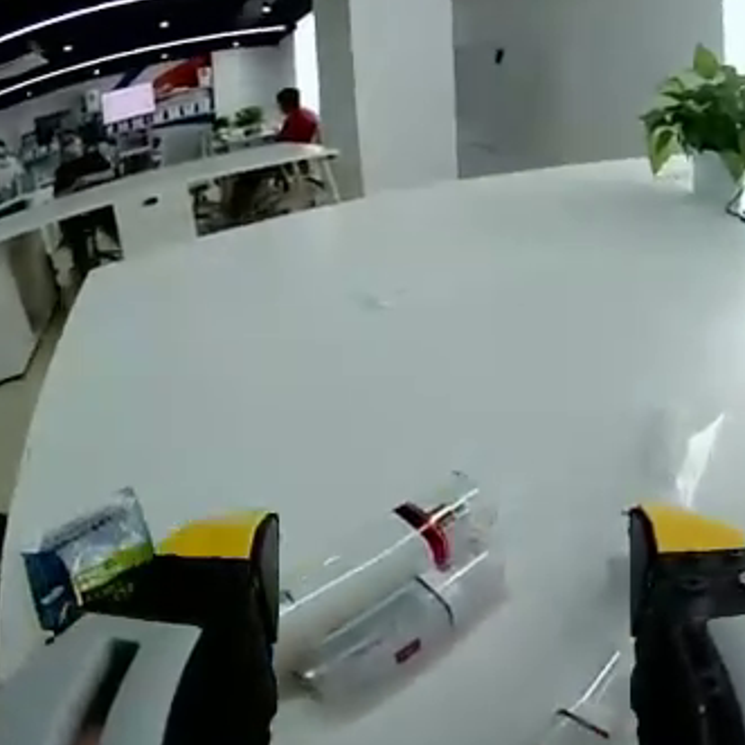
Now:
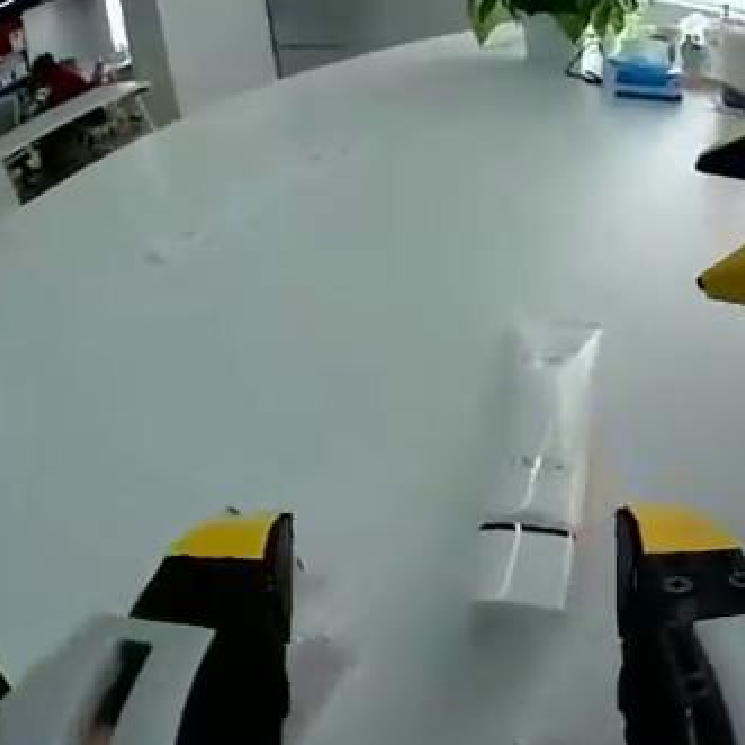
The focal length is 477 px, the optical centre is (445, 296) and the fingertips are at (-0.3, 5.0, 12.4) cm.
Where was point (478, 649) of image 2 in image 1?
[567, 650]
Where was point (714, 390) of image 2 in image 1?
out of view
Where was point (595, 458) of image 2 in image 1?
[699, 498]
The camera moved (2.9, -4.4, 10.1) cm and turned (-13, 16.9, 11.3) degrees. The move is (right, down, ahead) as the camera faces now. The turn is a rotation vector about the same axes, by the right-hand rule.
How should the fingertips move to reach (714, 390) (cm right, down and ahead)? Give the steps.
Same point in image 1: out of view, so can't triangulate
Depth ≈ 25.3 cm
Right of the camera ≈ 16.4 cm
Down from the camera ≈ 5.7 cm
From the fingertips = (right, down, depth) − fingertips = (16.4, 5.7, 25.3) − (-0.3, 5.0, 12.4) = (16.7, 0.7, 12.9) cm
If I closed now, would that point be between the fingertips? no
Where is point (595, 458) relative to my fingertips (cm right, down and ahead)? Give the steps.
Same point in image 1: (699, 498)
Lens distortion: too large to triangulate
Depth ≈ 22.9 cm
Right of the camera ≈ 7.8 cm
Down from the camera ≈ 8.4 cm
From the fingertips = (right, down, depth) − fingertips = (7.8, 8.4, 22.9) − (-0.3, 5.0, 12.4) = (8.1, 3.4, 10.5) cm
If I closed now, would that point be between the fingertips? no
